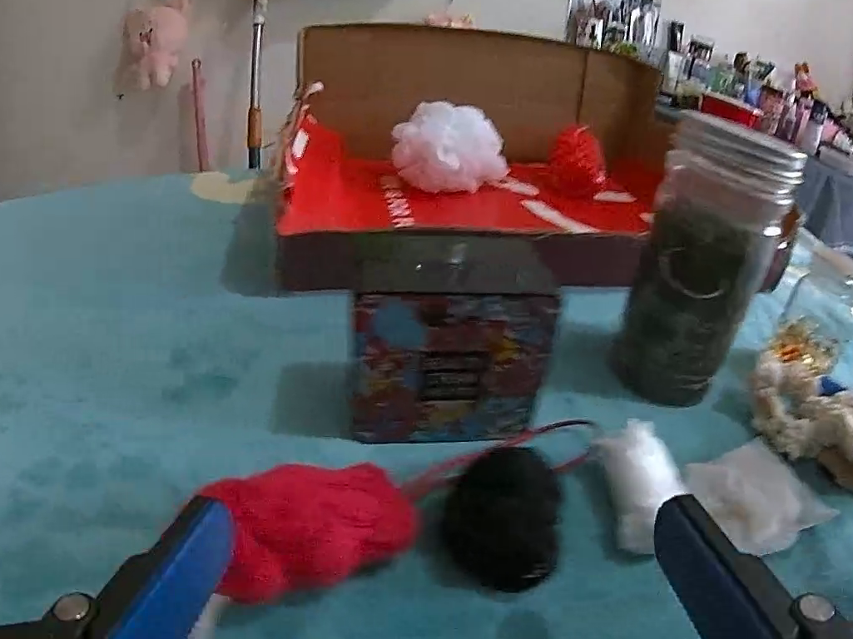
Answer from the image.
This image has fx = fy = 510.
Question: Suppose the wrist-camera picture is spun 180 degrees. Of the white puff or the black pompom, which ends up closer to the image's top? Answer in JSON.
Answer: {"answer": "the black pompom"}

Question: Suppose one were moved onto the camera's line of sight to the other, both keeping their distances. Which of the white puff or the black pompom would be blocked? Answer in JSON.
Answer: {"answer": "the white puff"}

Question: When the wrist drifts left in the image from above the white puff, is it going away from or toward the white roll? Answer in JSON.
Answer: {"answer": "away from"}

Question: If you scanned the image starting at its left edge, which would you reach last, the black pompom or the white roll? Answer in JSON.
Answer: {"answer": "the white roll"}

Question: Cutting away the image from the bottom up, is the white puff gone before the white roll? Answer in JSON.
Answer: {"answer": "no"}

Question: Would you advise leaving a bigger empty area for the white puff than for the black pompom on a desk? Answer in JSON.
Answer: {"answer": "yes"}

